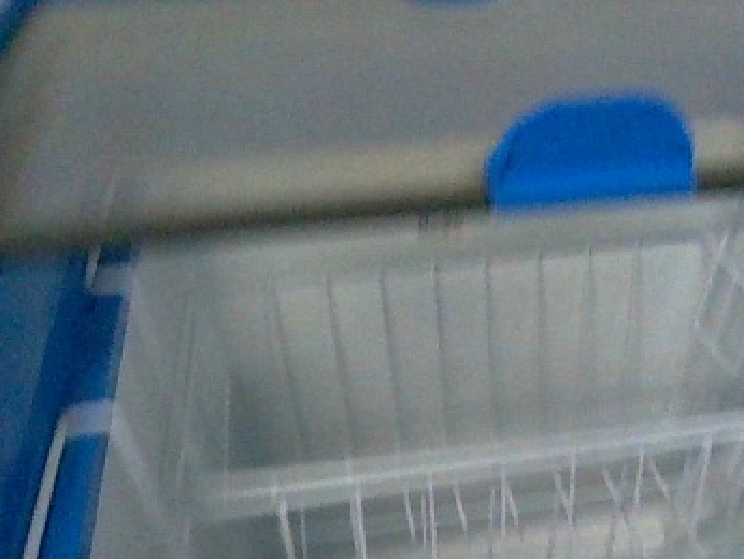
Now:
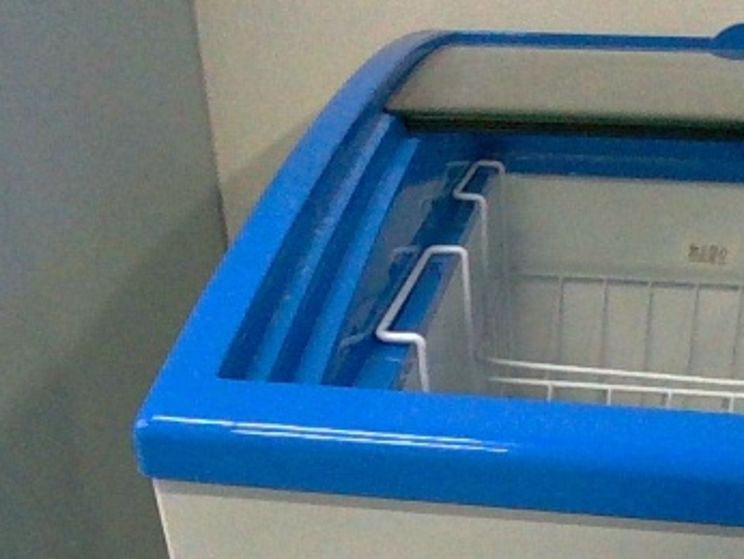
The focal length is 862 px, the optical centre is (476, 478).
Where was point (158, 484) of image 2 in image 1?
out of view
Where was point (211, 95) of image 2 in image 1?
out of view
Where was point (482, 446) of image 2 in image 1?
out of view
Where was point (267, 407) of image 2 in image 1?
out of view
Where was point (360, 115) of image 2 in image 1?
out of view
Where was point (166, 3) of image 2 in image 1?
out of view
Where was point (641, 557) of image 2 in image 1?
out of view
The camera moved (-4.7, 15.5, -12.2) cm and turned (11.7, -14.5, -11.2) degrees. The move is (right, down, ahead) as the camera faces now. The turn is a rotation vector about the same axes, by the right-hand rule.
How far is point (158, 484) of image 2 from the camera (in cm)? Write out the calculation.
Match in image 1: out of view, so can't triangulate
Depth ~ 27.3 cm
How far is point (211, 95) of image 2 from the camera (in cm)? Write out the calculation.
Match in image 1: out of view, so can't triangulate
Depth ~ 79.1 cm
